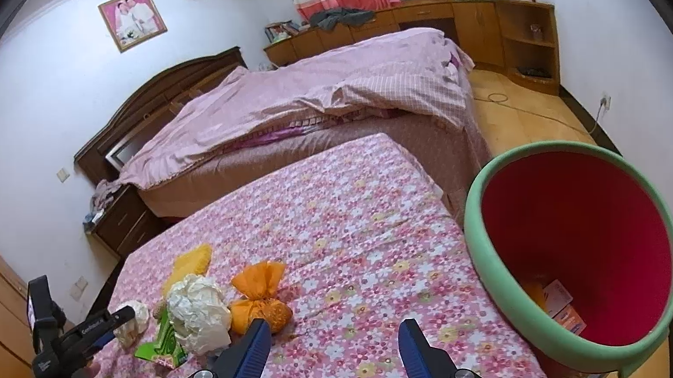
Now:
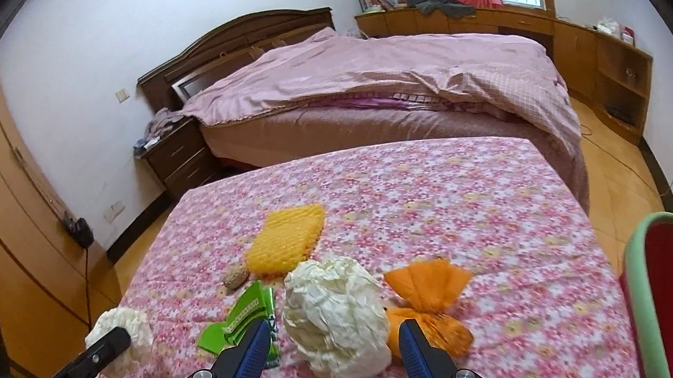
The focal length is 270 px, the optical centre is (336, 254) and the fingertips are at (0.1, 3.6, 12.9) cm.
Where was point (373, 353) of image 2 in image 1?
[209, 328]
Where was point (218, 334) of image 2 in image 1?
[149, 350]
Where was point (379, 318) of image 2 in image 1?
[211, 306]
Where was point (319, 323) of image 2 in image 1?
[179, 316]
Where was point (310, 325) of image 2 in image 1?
[177, 319]
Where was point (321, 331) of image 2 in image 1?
[182, 321]
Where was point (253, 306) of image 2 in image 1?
[168, 324]
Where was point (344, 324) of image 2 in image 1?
[189, 313]
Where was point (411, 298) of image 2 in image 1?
[246, 292]
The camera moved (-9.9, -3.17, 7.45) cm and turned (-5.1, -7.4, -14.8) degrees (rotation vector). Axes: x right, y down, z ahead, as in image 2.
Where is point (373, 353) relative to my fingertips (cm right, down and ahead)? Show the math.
Same point in image 1: (209, 328)
Lens distortion: too large to triangulate
Depth by eye ≈ 12.3 cm
Right of the camera ≈ 1.8 cm
Down from the camera ≈ 4.8 cm
Offset = (right, down, depth) − fingertips = (1.8, 4.8, 12.3) − (0.1, 3.6, 12.9) = (1.7, 1.2, -0.6) cm
Between the fingers? yes
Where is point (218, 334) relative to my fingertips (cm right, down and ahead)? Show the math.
Same point in image 1: (149, 350)
Lens distortion: too large to triangulate
Depth by eye ≈ 18.7 cm
Right of the camera ≈ -9.1 cm
Down from the camera ≈ 6.2 cm
Offset = (right, down, depth) − fingertips = (-9.1, 6.2, 18.7) − (0.1, 3.6, 12.9) = (-9.2, 2.6, 5.8) cm
Between the fingers? no
